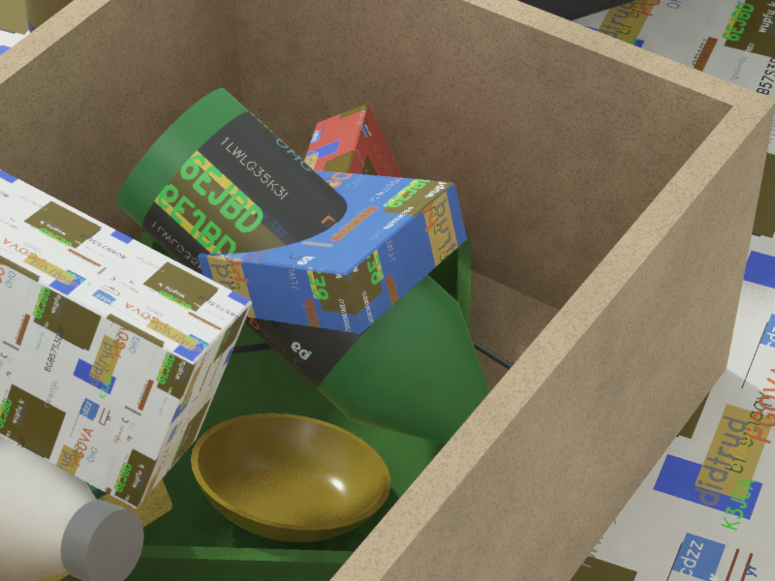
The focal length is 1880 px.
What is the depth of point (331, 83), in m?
0.952
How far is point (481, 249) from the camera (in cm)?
96.3
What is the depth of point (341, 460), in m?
0.873
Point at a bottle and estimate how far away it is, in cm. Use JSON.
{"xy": [282, 202], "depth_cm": 77.1}
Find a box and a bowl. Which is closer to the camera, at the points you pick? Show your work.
Box: pixel (350, 255), depth ≈ 74.7 cm
Bowl: pixel (290, 476), depth ≈ 87.0 cm
Comparison: 74.7 < 87.0
Closer: box
